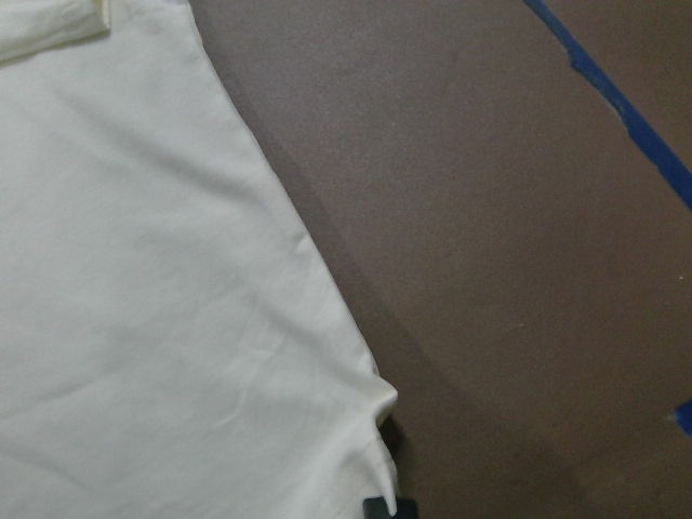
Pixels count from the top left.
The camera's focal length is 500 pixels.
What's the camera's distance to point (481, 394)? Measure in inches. 7.4 inches
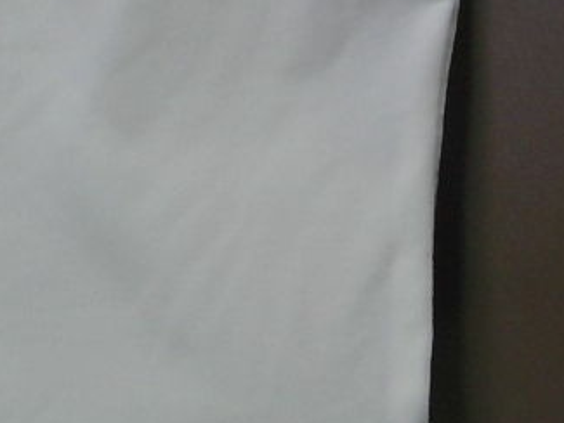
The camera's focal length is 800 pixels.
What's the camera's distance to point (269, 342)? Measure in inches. 9.3 inches
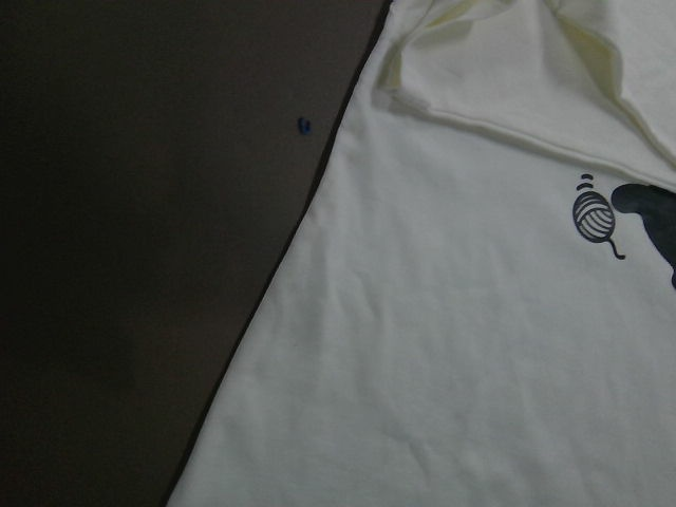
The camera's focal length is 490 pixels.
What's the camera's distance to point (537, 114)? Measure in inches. 10.9 inches
